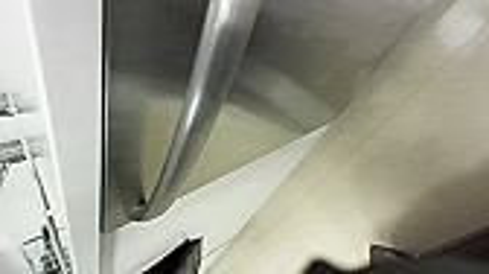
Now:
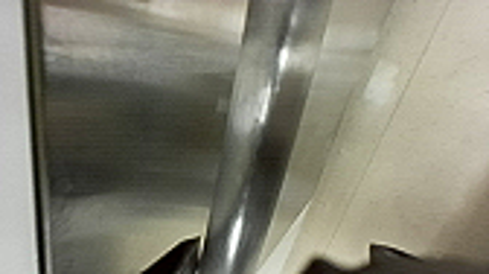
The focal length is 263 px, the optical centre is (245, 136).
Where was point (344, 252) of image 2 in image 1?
[346, 177]
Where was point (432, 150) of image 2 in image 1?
[472, 107]
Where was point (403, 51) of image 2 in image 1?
out of view
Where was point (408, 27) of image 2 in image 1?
out of view
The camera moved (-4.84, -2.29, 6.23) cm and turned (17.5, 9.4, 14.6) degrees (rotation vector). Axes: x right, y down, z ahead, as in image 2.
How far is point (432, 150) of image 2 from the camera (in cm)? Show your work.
Match in image 1: (472, 107)
Lens distortion: small
Corrected for the turn = (472, 107) rotated by (-17.5, -9.4, -14.6) degrees = (400, 141)
Parallax in x = 400 - 432 = -32 px
Pixels from centre = 400 - 245 = 155 px
Depth = (focal length * move right - pixels from centre * move ahead) / parallax = (263 * (-4.84) - 155 * 6.23) / (-32) = (-1272.92 - 965.65) / (-32) = -2238.57 / (-32) = 70.0 cm
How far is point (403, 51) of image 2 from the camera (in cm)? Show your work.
Match in image 1: out of view, so can't triangulate
Estimated depth ~ 70.0 cm
